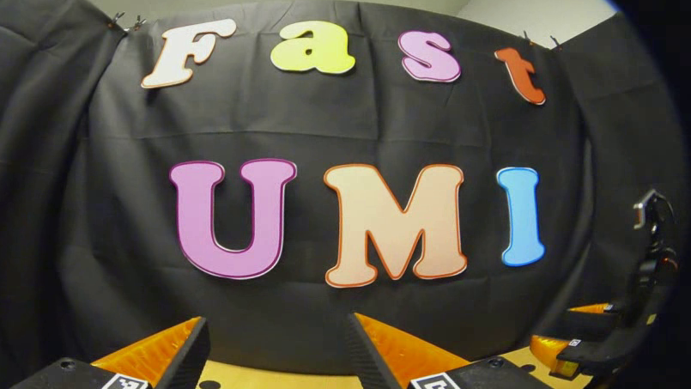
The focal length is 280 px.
The image puts the wooden bench seen at (264,385) at a depth of 19.1 inches.
The image puts pixel (147,14) at a depth of 30.0 inches.
Straight-line distance, the black cloth wall seen at (281,128) to pixel (318,88): 6.0 inches.
The distance between the lens and the black cloth wall seen at (281,128) is 23.1 inches.
Relative to pixel (263,289), pixel (439,106) is further back by 3.5 inches.
In this image, the depth of pixel (153,9) is roughly 30.3 inches.
The distance from the camera to pixel (355,136) is 23.8 inches.
The distance between the camera and pixel (318,88) comes out to 24.4 inches.
